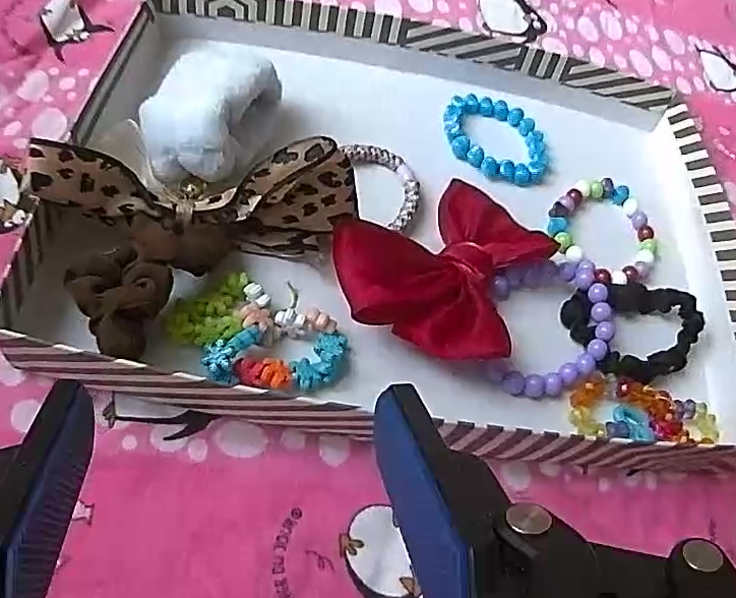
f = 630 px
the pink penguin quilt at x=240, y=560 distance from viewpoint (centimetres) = 20.8
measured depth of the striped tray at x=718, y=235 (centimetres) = 30.8
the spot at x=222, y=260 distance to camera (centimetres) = 25.8
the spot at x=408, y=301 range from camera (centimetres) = 24.7
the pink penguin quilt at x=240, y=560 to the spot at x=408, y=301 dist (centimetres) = 11.7
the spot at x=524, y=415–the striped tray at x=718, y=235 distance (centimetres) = 15.9
